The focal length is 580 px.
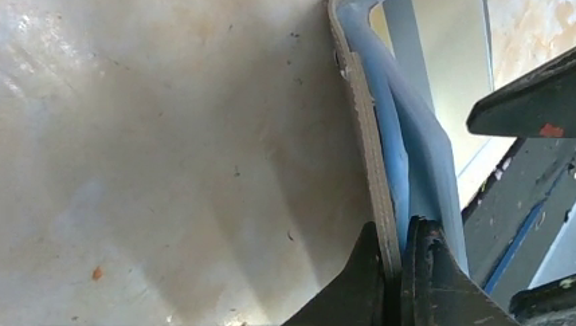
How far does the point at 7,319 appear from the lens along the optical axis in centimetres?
12.3

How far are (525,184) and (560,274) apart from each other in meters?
0.152

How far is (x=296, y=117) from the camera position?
16.7 cm

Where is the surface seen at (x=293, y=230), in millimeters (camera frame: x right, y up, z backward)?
(2, -20, -179)

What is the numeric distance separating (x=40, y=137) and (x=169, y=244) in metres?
0.041

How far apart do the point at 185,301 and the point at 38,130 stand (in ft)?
0.195

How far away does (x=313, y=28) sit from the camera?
16.2cm

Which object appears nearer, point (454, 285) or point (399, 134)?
point (454, 285)

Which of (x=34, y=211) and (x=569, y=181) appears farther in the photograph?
(x=569, y=181)

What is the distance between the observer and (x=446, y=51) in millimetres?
207

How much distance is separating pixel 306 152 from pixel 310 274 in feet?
0.142

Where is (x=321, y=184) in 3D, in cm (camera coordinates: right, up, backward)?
(1.1, -0.7, -18.3)

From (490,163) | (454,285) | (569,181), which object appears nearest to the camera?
(454,285)

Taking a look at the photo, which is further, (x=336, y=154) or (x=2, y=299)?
(x=336, y=154)

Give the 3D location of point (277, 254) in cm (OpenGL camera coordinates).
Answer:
(-0.2, -2.7, -17.7)

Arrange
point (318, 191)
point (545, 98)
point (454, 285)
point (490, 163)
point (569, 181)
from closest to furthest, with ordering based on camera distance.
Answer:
point (454, 285) < point (545, 98) < point (318, 191) < point (490, 163) < point (569, 181)

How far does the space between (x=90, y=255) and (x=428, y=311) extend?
0.076m

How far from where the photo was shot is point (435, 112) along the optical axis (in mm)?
214

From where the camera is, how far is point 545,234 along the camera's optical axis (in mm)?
365

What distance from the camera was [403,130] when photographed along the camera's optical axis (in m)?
0.129

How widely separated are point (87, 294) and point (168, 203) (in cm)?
2.5

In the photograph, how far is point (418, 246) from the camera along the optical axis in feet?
0.398

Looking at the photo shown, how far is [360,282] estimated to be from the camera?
0.102m
